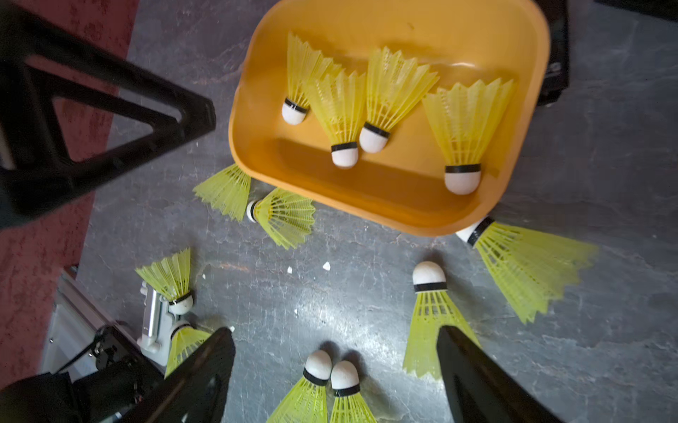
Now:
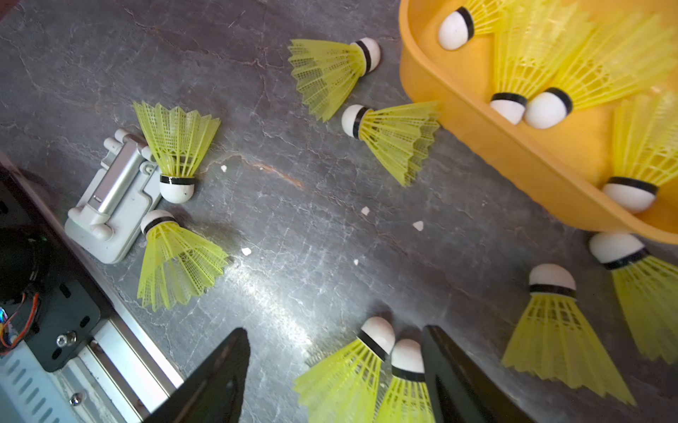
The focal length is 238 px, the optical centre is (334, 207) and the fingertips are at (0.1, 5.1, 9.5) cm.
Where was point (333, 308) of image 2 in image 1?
[292, 352]
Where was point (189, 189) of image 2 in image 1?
[187, 301]
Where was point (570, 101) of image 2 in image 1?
[378, 128]
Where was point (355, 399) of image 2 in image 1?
out of view
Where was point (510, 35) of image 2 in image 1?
[316, 106]
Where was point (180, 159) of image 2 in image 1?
[179, 284]
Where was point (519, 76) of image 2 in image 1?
[337, 130]
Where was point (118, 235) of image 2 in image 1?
[163, 346]
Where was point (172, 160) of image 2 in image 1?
[177, 286]
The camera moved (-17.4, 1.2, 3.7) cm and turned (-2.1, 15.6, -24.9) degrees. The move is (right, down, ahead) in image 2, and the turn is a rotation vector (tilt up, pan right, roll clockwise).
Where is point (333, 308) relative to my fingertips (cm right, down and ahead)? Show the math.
Same point in image 1: (292, 352)
Lens distortion: small
With the camera's turn undone = (292, 352) rotated by (2.1, -15.6, 24.9) degrees = (159, 309)
Parallax in x = 159 - 333 = -174 px
Pixels from centre = 159 - 334 = -175 px
Depth = (focal length * move right - pixels from centre * move ahead) / parallax = (238 * (-17.4) - (-175) * 3.7) / (-174) = (-4141.2 - (-647.5)) / (-174) = -3493.7 / (-174) = 20.1 cm
Right of the camera ~ -0.1 cm
Down from the camera ~ 8.0 cm
Offset = (right, down, depth) - fingertips = (-0.1, 8.0, 20.1) - (0.1, 5.1, 9.5) = (-0.2, 2.9, 10.6) cm
Would the fingertips close on that exact spot? no
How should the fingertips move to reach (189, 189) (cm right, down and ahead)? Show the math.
Same point in image 1: (187, 301)
Lens distortion: small
With the camera's turn undone = (187, 301) rotated by (2.1, -15.6, 24.9) degrees = (45, 210)
Parallax in x = 45 - 189 = -144 px
Pixels from centre = 45 - 334 = -289 px
Depth = (focal length * move right - pixels from centre * move ahead) / parallax = (238 * (-17.4) - (-289) * 3.7) / (-144) = (-4141.2 - (-1069.3)) / (-144) = -3071.9 / (-144) = 21.3 cm
Right of the camera ~ -13.0 cm
Down from the camera ~ -1.4 cm
Offset = (right, down, depth) - fingertips = (-13.0, -1.4, 21.3) - (0.1, 5.1, 9.5) = (-13.1, -6.5, 11.8) cm
Would the fingertips close on that exact spot? no
